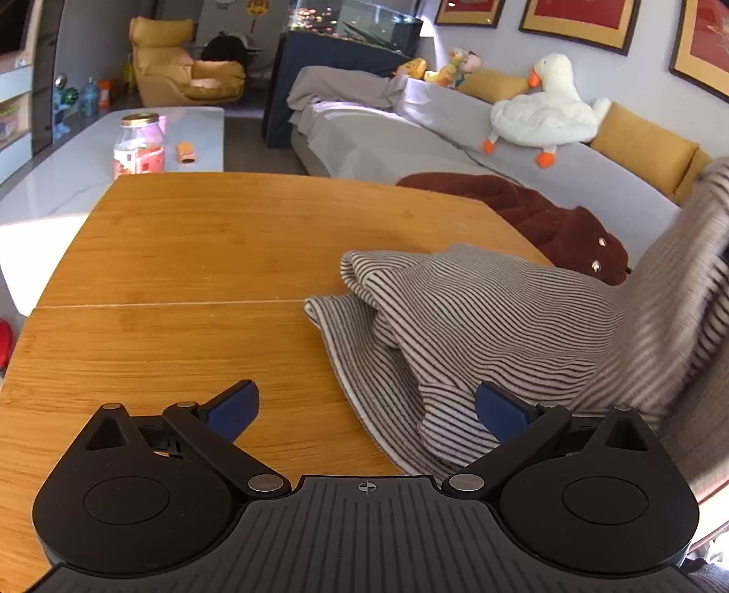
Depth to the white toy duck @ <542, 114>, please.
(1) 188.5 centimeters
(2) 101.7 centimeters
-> 2
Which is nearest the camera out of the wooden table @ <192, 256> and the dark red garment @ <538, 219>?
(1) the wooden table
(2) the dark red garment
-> 1
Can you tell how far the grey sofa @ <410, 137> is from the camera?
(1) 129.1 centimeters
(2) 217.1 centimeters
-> 1
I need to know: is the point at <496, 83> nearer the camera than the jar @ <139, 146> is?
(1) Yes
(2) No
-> 2
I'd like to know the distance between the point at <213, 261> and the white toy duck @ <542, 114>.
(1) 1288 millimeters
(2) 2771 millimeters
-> 1
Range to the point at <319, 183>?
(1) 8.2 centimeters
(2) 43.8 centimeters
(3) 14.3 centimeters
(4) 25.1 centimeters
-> 2
